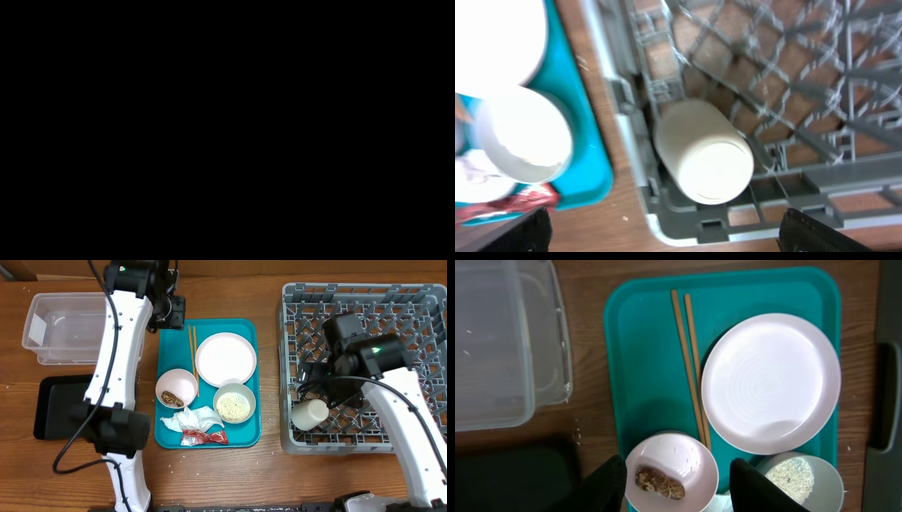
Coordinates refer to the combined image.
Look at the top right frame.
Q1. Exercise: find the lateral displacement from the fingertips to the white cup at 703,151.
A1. right 0.026m

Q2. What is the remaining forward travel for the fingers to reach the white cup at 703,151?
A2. approximately 0.069m

